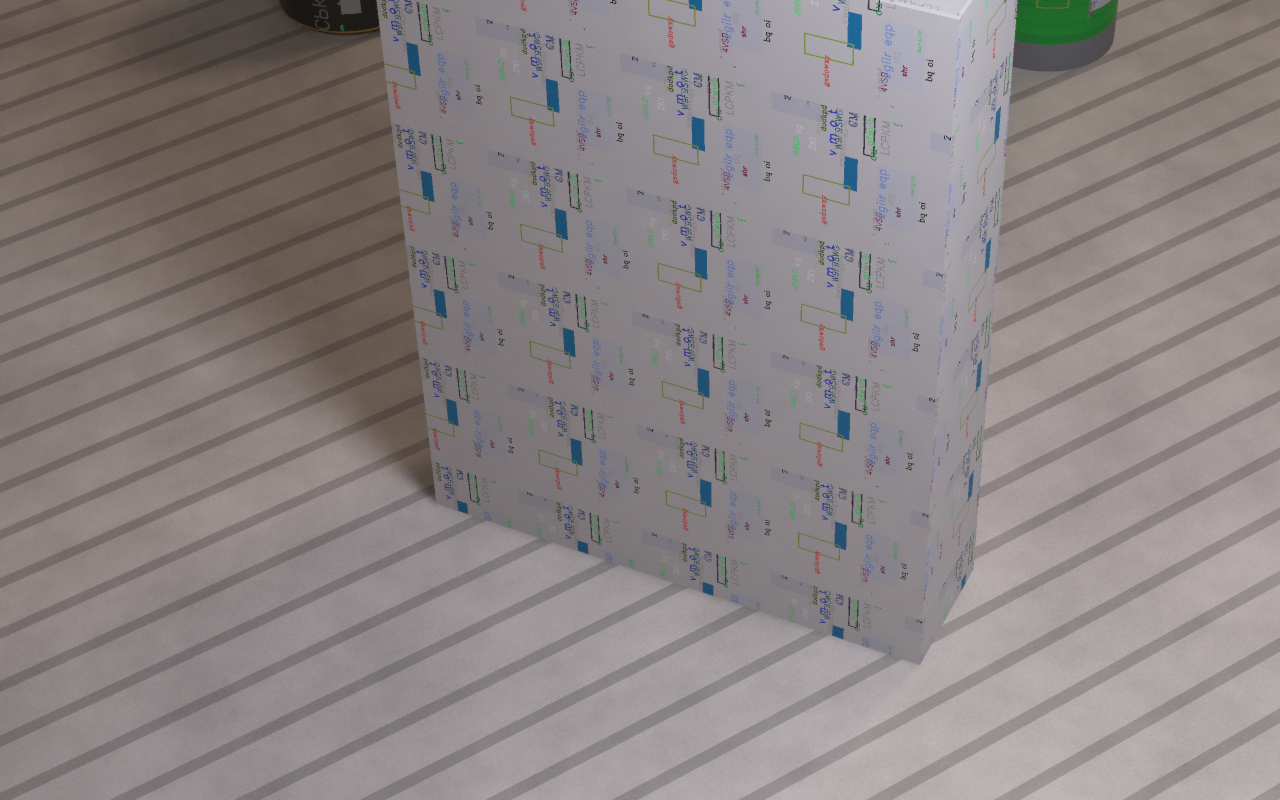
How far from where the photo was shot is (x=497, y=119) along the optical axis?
2.732 ft

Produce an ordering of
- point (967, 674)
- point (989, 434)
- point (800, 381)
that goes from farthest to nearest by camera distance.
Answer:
1. point (989, 434)
2. point (967, 674)
3. point (800, 381)

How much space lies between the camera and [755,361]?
84.7cm

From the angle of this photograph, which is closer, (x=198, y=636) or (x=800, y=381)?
(x=800, y=381)

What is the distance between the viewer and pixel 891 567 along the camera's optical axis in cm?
87.9

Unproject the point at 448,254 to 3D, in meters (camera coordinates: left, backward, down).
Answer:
(0.067, -0.884, -0.051)

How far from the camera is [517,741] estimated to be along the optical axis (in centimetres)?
88.4

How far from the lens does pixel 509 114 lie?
829 millimetres

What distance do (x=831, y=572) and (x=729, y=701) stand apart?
5.8 centimetres

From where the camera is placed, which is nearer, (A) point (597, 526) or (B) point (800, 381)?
(B) point (800, 381)

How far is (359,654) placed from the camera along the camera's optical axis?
0.918m

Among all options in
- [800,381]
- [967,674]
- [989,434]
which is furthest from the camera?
[989,434]

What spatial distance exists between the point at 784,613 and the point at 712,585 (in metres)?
0.029

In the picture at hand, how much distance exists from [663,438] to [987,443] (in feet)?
0.533

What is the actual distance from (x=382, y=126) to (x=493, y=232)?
0.316 m

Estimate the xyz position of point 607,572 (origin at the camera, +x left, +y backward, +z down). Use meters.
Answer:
(0.012, -0.945, 0.065)

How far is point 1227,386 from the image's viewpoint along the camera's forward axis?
39.85 inches

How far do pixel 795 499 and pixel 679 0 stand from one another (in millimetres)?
198

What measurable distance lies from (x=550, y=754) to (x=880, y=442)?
16.0 cm

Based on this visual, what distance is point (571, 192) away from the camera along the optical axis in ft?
2.748

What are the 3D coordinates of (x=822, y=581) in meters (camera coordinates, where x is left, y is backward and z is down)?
(-0.065, -0.900, 0.065)

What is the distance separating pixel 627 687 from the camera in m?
0.902
